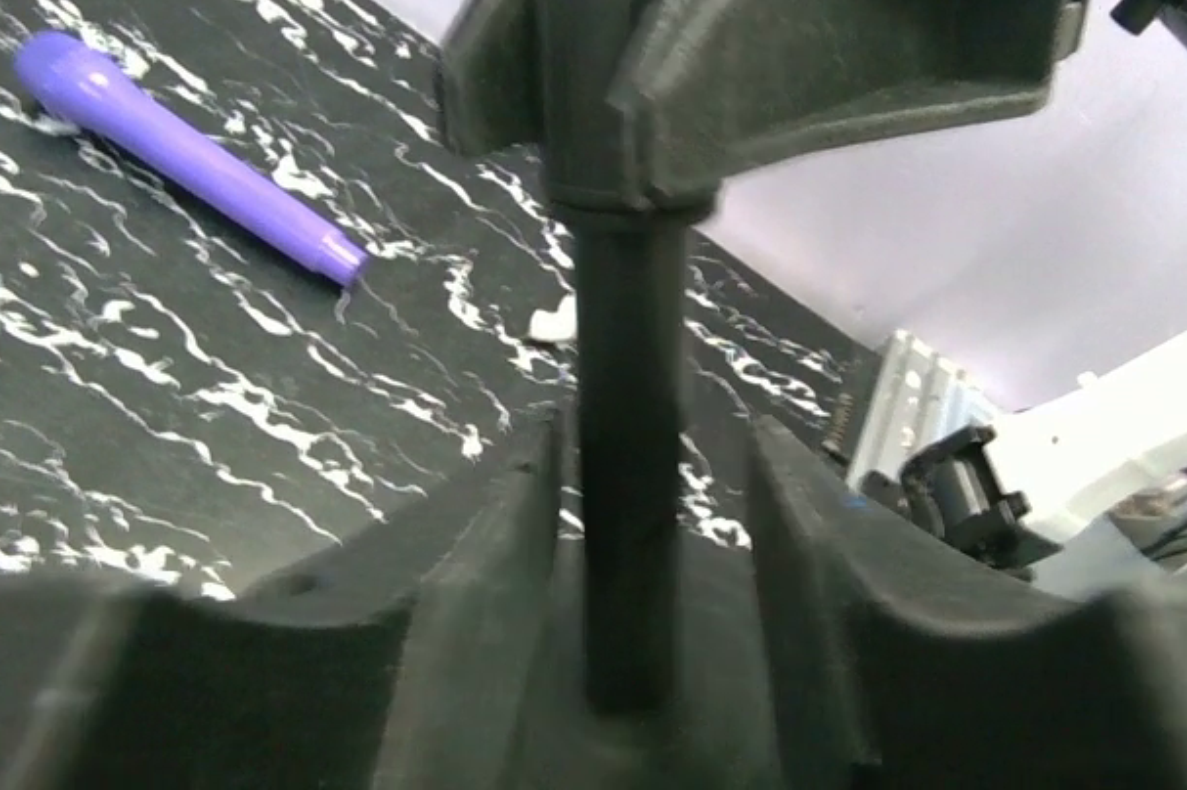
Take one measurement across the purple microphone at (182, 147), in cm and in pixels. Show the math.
True size ~ 23.3 cm
Opposite edges: (21, 49), (367, 259)
Size in pixels = sqrt((367 - 21)**2 + (259 - 49)**2) = 405 px
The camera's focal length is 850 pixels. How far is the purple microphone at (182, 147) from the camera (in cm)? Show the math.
Distance from the camera = focal length * true size / size in pixels = 850 * 23.3 / 405 = 48.9 cm
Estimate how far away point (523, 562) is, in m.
0.108
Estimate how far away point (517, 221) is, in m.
0.659
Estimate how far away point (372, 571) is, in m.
0.078
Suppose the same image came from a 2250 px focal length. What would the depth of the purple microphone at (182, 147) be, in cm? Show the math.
Distance from the camera = focal length * true size / size in pixels = 2250 * 23.3 / 405 = 129.4 cm
